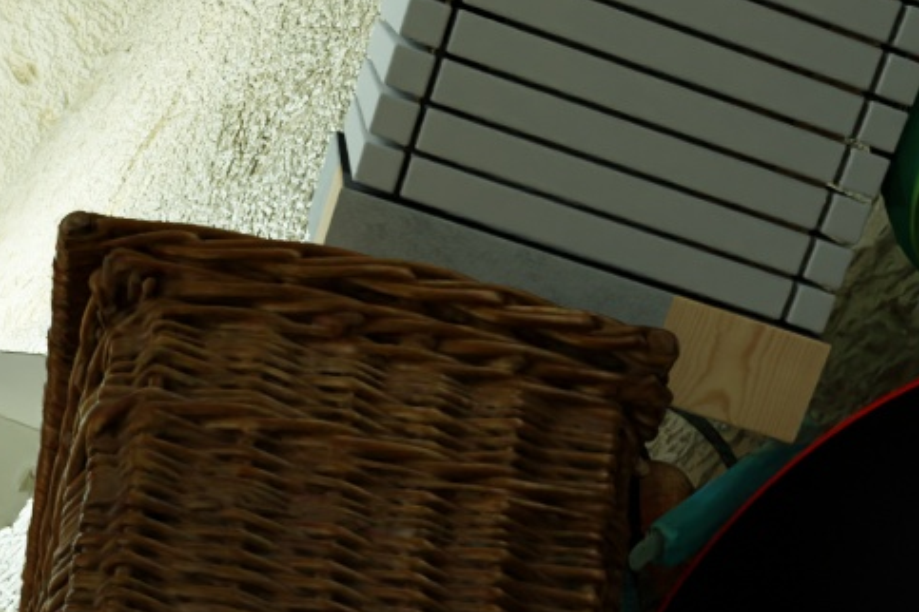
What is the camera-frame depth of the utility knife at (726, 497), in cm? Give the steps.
Opposite edges: (642, 571), (772, 441)
Actual size across the line of sight ≈ 5.5 cm
Size in pixels = sqrt((772 - 642)^2 + (571 - 441)^2) = 184 px
Focal length ≈ 1750 px
Distance = focal length * actual size / size in pixels = 1750 * 5.5 / 184 = 52.3 cm
